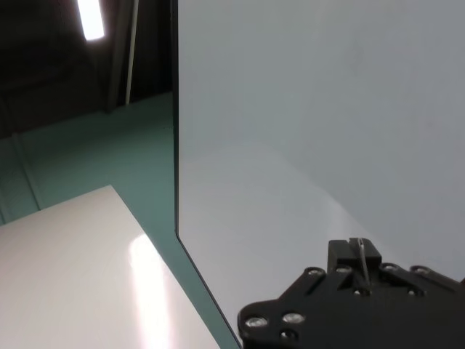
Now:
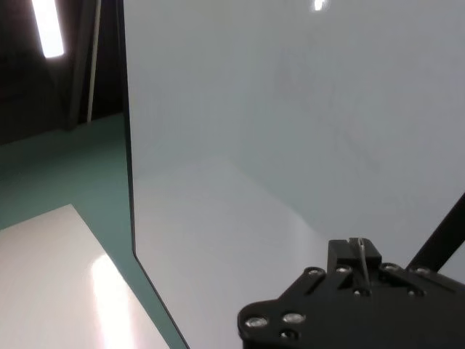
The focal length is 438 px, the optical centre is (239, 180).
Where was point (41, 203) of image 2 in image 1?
[82, 184]
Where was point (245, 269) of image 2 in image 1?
[299, 253]
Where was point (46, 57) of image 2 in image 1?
[87, 39]
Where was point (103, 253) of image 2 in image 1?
[143, 234]
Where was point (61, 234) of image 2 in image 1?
[102, 214]
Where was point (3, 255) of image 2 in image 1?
[47, 233]
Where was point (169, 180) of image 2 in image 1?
[218, 162]
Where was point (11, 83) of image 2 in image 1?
[52, 65]
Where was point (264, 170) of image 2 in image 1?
[327, 152]
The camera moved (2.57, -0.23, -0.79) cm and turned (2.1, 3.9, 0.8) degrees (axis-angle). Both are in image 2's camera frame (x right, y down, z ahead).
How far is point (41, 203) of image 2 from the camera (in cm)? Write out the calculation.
Match in image 1: (82, 184)
Lens distortion: small
Without the rotation = (82, 184) rotated by (-2.1, -3.9, -0.8) degrees = (47, 203)
Shift in x = 47 - 41 = 6 px, too small to triangulate
Depth ≈ 162.8 cm
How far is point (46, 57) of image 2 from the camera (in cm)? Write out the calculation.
Match in image 1: (87, 39)
Lens distortion: small
Without the rotation = (87, 39) rotated by (-2.1, -3.9, -0.8) degrees = (53, 55)
Shift in x = 53 - 46 = 7 px, too small to triangulate
Depth ≈ 163.7 cm
